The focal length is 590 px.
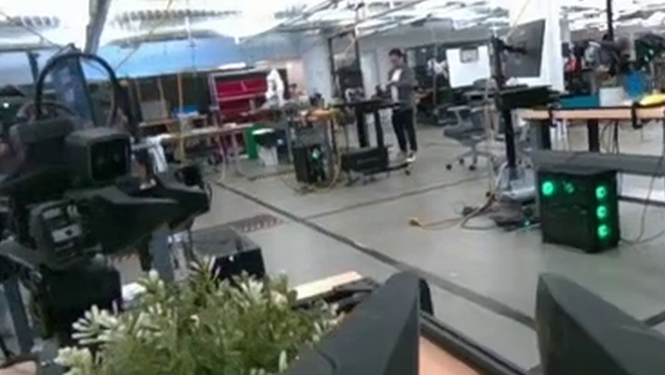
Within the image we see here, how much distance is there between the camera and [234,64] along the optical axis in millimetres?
5285

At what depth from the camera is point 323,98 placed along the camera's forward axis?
5417 millimetres

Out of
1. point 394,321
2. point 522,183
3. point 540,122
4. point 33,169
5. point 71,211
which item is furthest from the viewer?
point 522,183

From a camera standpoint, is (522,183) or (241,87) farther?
(241,87)

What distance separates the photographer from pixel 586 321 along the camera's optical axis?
0.081 metres

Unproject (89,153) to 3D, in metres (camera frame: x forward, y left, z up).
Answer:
(0.606, 0.228, 0.032)

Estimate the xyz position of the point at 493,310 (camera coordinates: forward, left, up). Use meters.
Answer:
(2.625, -0.744, -0.568)

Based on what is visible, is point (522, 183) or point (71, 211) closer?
point (71, 211)

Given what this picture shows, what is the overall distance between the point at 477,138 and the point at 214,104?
2340 millimetres

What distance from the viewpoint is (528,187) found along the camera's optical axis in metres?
3.861

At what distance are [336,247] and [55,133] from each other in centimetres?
337.9

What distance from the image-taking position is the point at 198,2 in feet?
16.819

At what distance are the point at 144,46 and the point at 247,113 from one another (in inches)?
38.05

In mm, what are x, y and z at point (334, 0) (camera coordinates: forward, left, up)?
(5254, -34, 1632)

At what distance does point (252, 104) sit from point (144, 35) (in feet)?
3.301

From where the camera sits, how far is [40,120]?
0.649 meters

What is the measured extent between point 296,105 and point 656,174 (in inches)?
127.69

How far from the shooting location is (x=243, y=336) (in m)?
0.298

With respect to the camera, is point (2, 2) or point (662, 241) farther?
point (2, 2)

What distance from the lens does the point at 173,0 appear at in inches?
200.50

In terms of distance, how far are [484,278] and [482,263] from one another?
24.0 centimetres

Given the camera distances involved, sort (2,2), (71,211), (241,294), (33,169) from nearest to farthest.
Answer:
(241,294) → (71,211) → (33,169) → (2,2)

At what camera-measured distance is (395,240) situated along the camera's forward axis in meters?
4.000
